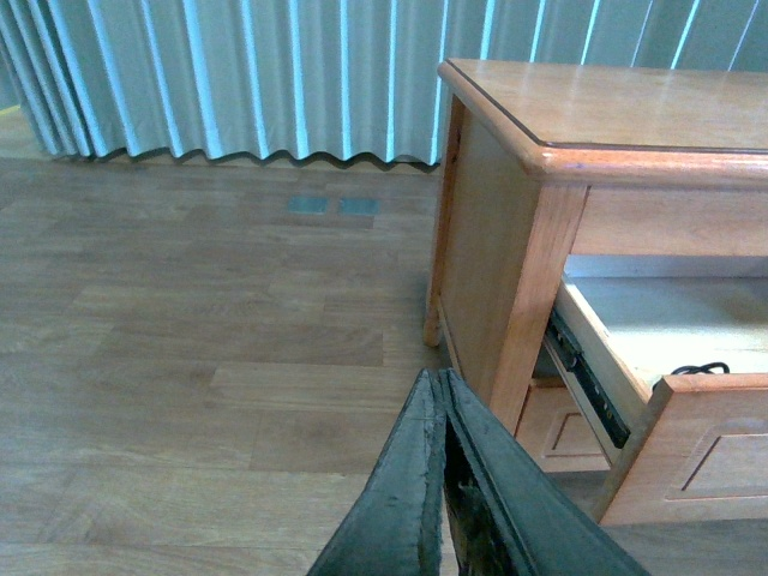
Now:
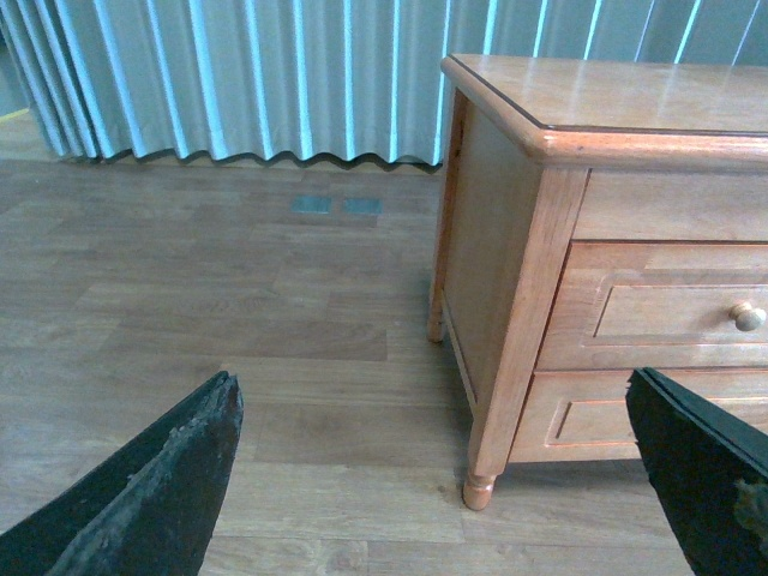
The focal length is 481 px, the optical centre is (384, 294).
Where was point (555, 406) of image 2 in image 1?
[551, 418]
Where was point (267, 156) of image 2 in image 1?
[262, 155]
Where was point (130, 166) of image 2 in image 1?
[124, 165]
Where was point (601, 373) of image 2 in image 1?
hidden
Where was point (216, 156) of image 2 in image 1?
[211, 155]
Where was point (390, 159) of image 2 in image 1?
[387, 158]
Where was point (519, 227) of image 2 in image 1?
[516, 242]
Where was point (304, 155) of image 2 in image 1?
[300, 154]
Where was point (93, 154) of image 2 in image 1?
[86, 152]
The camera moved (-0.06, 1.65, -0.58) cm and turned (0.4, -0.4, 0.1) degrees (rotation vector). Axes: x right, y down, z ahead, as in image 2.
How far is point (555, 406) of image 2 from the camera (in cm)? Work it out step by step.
In image 1: (551, 418)
Lens distortion: small
Corrected for the turn = (551, 418) rotated by (-0.4, 0.4, -0.1) degrees = (555, 422)
Parallax in y = 422 - 406 = 16 px
Pixels from centre = 422 - 294 = 128 px
Depth = (focal length × move down - pixels from centre × move ahead) / parallax = (481 × 1.65 - 128 × (-0.58)) / 16 = (793.65 - (-74.24)) / 16 = 867.89 / 16 = 54.2 cm
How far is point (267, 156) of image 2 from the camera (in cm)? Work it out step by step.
In image 1: (262, 155)
Lens distortion: small
Corrected for the turn = (262, 155) rotated by (-0.4, 0.4, -0.1) degrees = (266, 159)
Parallax in y = 159 - 156 = 3 px, too small to triangulate
Estimated depth ≈ 198.5 cm
